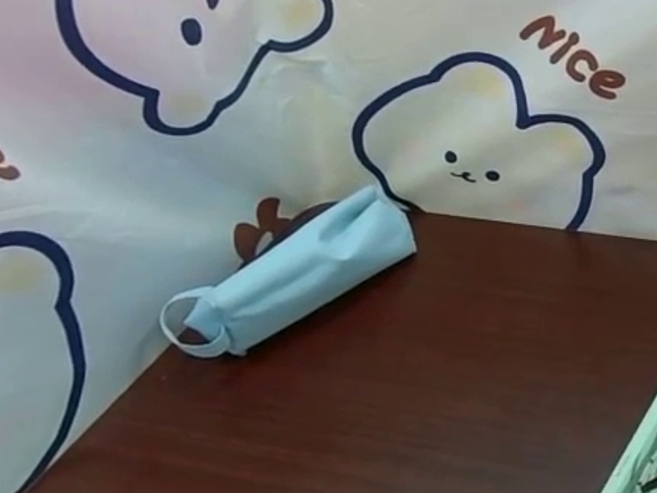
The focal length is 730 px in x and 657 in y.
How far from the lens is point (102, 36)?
55.2 cm

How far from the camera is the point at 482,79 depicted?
0.650 m

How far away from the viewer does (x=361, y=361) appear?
644 mm

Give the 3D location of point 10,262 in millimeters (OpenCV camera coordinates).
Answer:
(-188, 11, 539)

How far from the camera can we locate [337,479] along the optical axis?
1.801ft

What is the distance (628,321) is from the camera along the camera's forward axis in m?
0.619

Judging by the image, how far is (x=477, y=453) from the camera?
1.752ft

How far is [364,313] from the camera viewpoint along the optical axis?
70.0 cm

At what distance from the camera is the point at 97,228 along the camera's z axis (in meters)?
0.604

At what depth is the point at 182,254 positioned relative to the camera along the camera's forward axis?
2.277 feet

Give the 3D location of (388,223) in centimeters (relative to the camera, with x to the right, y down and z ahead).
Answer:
(5.5, -2.4, 71.3)

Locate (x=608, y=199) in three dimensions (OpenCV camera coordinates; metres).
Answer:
(0.268, -0.052, 0.678)
